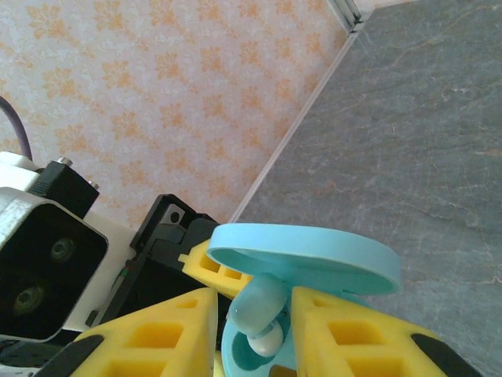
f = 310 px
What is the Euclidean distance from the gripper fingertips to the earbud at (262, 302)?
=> about 0.005 metres
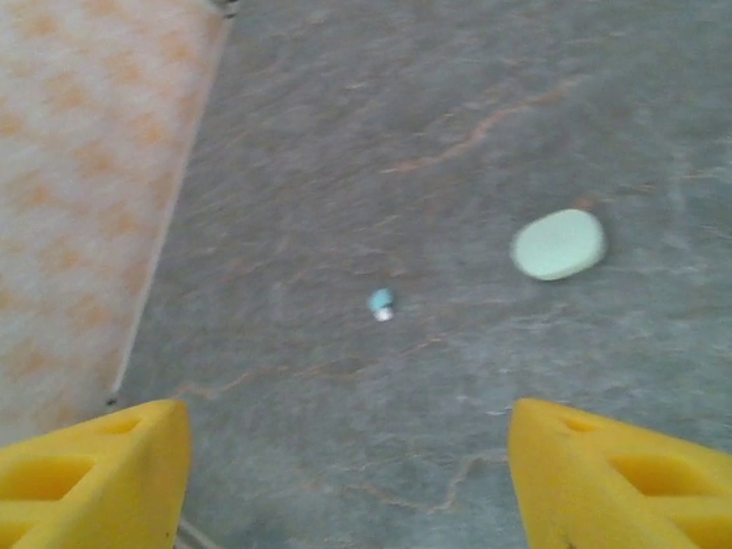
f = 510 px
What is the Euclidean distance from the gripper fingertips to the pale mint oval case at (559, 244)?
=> about 0.294 metres
